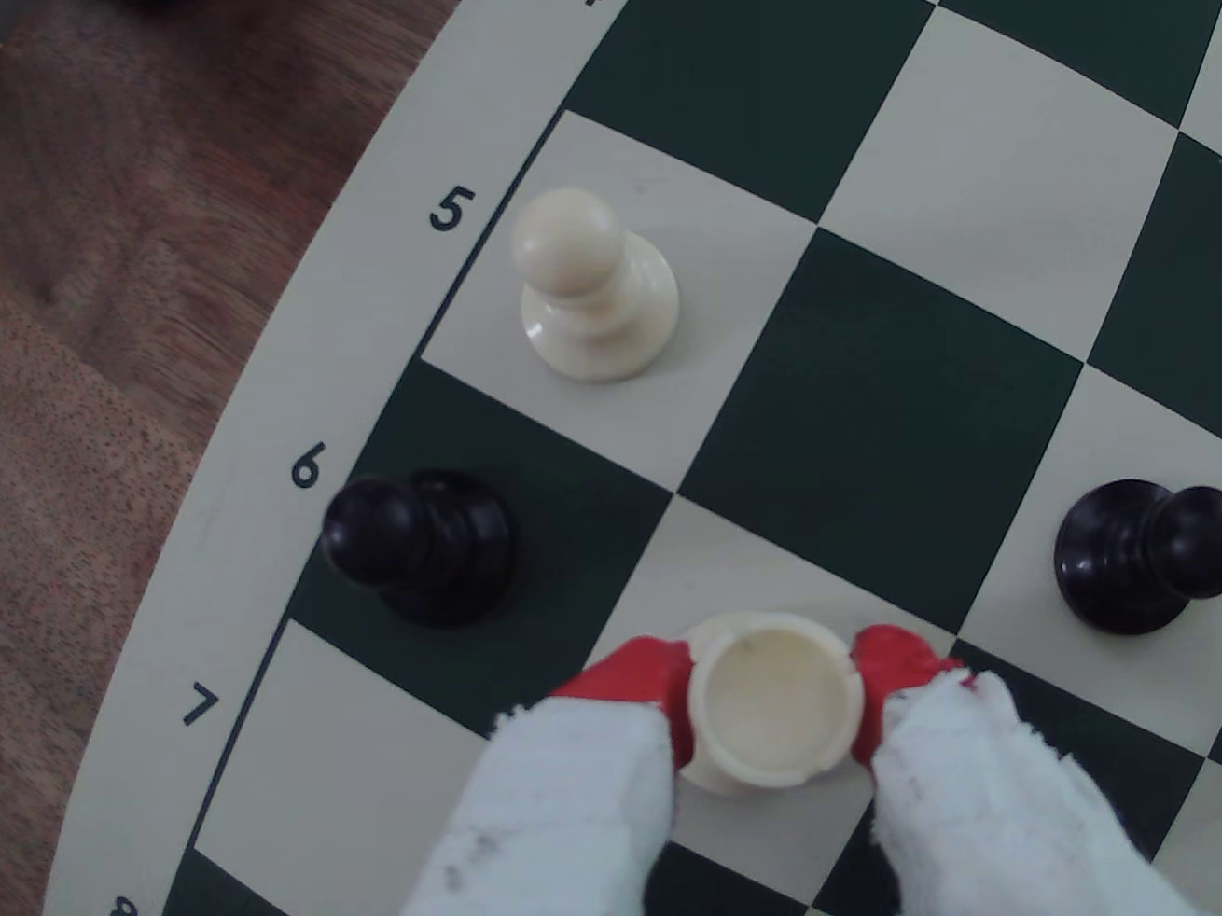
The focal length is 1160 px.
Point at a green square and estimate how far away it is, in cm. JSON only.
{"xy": [881, 423], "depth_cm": 13.8}
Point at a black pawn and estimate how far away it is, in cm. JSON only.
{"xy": [416, 543], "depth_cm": 11.1}
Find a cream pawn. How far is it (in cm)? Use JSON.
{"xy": [593, 284], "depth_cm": 11.5}
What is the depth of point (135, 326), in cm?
14.3
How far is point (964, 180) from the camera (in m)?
0.14
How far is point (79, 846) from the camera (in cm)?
12.9
